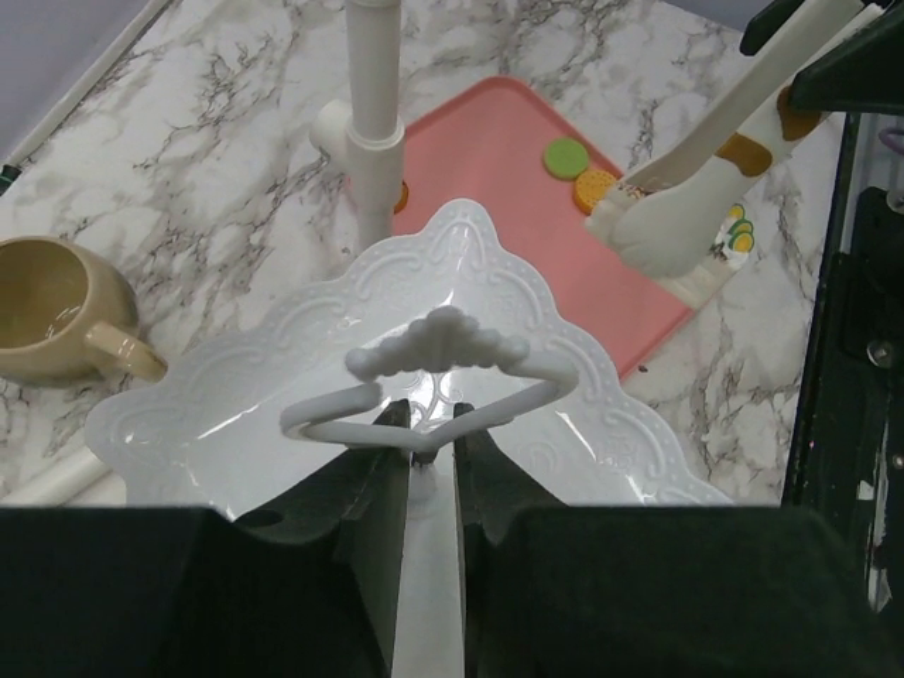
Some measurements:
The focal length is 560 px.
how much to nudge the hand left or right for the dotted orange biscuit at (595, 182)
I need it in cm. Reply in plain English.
13.9 cm to the right, more or less.
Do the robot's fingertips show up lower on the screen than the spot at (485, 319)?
Yes.
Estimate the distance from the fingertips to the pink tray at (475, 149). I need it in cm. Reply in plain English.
The fingertips are 44.0 cm from the pink tray.
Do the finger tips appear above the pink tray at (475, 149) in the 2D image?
No.
